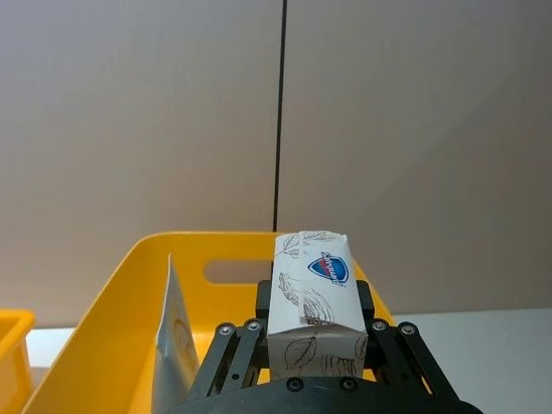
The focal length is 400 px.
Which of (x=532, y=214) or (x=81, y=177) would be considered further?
(x=532, y=214)

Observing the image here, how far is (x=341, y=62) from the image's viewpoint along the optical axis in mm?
393

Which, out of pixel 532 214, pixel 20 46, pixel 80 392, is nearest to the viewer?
pixel 80 392

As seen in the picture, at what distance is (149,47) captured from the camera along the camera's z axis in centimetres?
37.0

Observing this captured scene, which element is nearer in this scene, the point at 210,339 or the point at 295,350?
the point at 295,350

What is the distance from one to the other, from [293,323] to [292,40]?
0.315 m

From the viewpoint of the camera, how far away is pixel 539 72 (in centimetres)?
41.5

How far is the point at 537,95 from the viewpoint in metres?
0.423

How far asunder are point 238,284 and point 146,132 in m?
0.182

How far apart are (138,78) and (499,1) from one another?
36.2 centimetres

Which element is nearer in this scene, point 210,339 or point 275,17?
point 275,17

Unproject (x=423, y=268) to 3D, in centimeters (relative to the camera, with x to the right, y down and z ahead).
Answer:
(18.1, 7.5, 47.6)

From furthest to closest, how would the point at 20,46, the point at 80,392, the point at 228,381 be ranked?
1. the point at 20,46
2. the point at 80,392
3. the point at 228,381

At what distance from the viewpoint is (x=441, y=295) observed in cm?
49.2

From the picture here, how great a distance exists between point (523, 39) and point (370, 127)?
0.598 feet

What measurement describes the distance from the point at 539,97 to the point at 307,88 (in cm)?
25.9

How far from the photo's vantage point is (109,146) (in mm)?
391

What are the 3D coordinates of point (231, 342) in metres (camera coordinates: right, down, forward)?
(-0.016, 0.050, 0.145)

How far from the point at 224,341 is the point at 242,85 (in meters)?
0.298

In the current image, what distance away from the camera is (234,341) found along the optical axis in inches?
5.77

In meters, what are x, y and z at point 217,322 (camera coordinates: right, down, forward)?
(-0.064, 0.127, 0.434)

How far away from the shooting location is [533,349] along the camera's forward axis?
1.434ft

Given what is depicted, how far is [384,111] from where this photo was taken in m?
0.412
